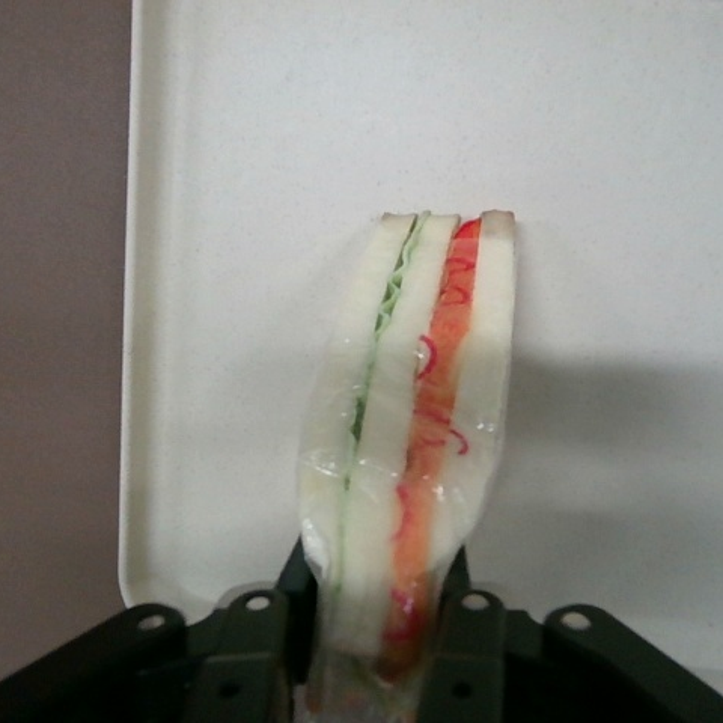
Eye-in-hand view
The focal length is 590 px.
Prompt: Give the distance from the end effector fingertips to the sandwich at (411, 437). Report lengths in centimetres.
Response: 5 cm

